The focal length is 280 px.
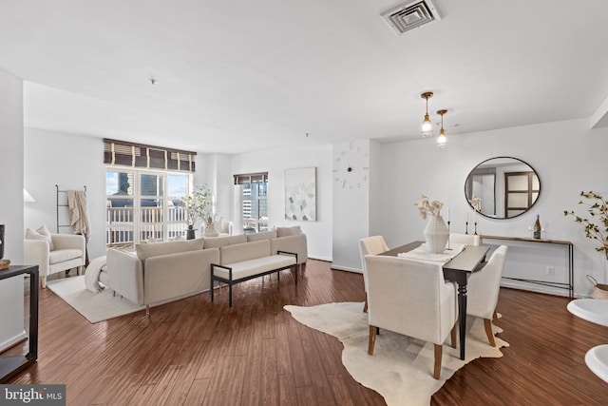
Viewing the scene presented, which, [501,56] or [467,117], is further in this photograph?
[467,117]

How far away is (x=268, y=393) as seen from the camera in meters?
1.96

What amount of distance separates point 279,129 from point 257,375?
3634 mm

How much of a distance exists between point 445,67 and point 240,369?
3045mm

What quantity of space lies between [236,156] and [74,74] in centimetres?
519

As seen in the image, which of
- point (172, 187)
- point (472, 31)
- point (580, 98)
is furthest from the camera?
point (172, 187)

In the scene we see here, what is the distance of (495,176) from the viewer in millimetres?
4492

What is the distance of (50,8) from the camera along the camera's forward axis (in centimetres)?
173

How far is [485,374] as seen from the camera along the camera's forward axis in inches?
86.3

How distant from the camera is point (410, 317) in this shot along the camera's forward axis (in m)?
2.18

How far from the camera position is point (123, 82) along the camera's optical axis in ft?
9.16

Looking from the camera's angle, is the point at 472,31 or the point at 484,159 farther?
the point at 484,159

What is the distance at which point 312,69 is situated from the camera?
2514 millimetres

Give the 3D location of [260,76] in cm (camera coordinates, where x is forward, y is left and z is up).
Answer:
(266, 41, 119)

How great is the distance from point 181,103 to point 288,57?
1.76 m

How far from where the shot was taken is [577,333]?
2.87 m

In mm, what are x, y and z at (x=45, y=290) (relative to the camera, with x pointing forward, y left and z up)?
(4090, 3745, -1264)

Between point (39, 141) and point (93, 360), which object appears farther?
point (39, 141)

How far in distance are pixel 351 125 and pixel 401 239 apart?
7.98ft

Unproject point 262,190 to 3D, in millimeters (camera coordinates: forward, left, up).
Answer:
(7449, 1089, 325)

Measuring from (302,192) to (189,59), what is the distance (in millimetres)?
4369

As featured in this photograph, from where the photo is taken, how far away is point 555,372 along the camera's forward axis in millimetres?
2223

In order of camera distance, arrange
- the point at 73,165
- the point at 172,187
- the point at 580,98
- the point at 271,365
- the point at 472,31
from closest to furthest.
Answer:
the point at 472,31 → the point at 271,365 → the point at 580,98 → the point at 73,165 → the point at 172,187
